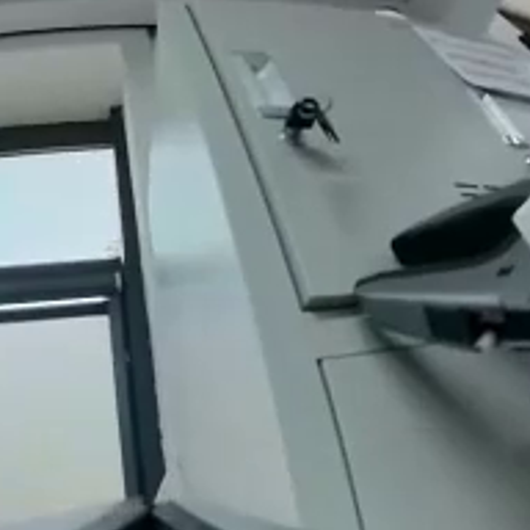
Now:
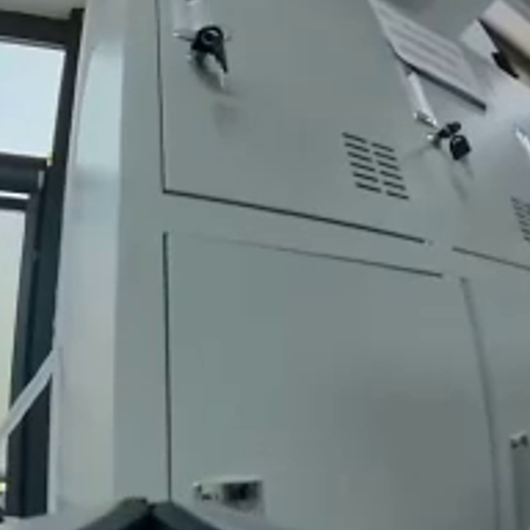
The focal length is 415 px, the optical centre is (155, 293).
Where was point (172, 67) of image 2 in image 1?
[267, 148]
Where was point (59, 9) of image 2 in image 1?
[98, 111]
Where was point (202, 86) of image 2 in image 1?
[305, 165]
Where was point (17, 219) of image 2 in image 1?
[101, 324]
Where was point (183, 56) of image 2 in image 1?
[276, 135]
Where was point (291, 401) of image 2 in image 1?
[493, 515]
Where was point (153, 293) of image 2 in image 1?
[325, 434]
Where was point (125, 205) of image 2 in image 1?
[268, 334]
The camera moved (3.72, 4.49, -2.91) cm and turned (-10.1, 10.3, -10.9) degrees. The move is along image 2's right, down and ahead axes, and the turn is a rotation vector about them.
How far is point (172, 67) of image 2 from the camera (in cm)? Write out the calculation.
Same point in image 1: (267, 148)
Lens distortion: too large to triangulate
Estimated depth ≈ 31.1 cm
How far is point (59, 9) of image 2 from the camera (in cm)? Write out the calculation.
Same point in image 1: (98, 111)
Lens distortion: too large to triangulate
Estimated depth ≈ 126.9 cm
